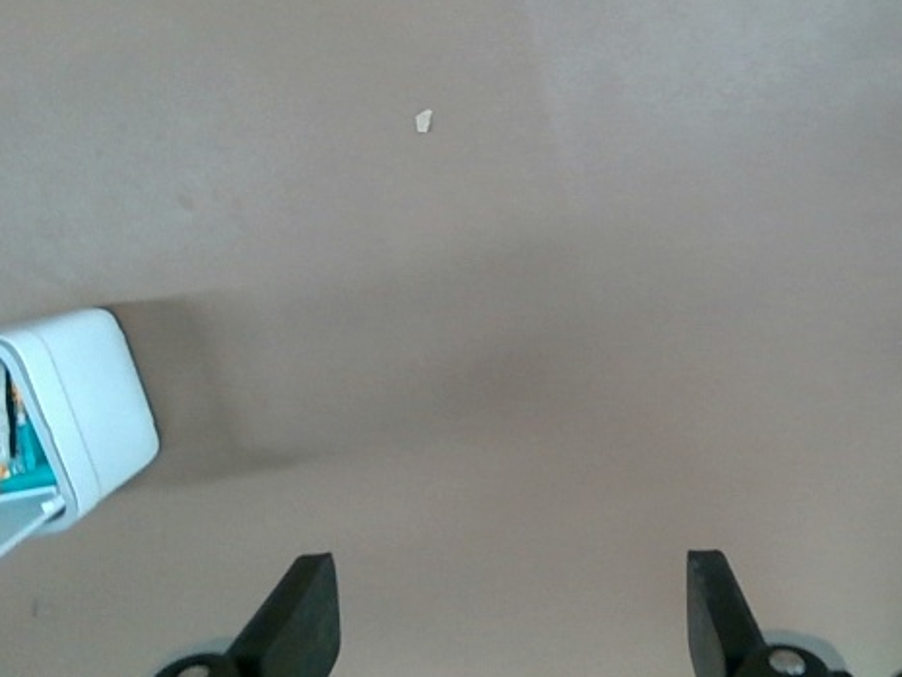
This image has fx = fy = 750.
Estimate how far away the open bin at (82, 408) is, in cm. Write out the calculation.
True span: about 14.7 cm
Opposite edges: (2, 332), (51, 532)
Apparent span = sqrt((51 - 2)^2 + (532 - 332)^2) = 206 px
Distance = focal length * true span / apparent span = 750 * 14.7 / 206 = 53.5 cm
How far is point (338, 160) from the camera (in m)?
0.577
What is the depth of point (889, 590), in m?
0.631
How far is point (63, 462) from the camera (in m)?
0.527
